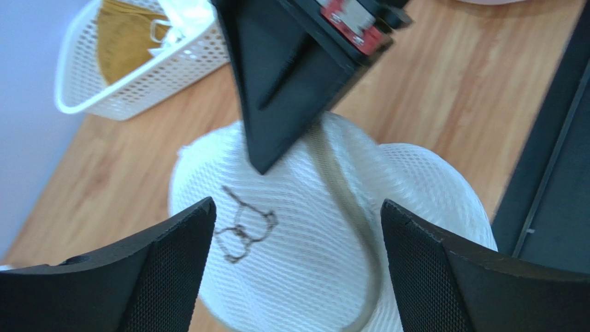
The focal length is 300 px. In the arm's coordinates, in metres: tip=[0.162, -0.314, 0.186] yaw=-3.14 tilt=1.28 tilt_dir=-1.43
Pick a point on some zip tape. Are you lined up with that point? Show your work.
Zip tape: at (346, 200)
Spot straight below the gripper: (308, 212)
Offset right in the picture ≈ 0.021 m
Offset up in the picture ≈ 0.004 m
Picture right, in the arm's axes = (cos(yaw), sin(yaw)) = (cos(-3.14), sin(-3.14)) = (-1.000, -0.002)
Picture up, in the arm's axes = (-sin(yaw), cos(yaw)) = (0.002, -1.000)
Move = offset right × picture right + offset up × picture up = 0.021 × (-1.000, -0.002) + 0.004 × (0.002, -1.000) = (-0.021, -0.004) m
Target = tip + move = (0.162, -0.314) + (-0.021, -0.004) = (0.141, -0.318) m
Distance to move = √((-0.021)² + (-0.004)²) = 0.021 m
Lined up (within 0.02 m)? 0.021 ≥ 0.02, so no
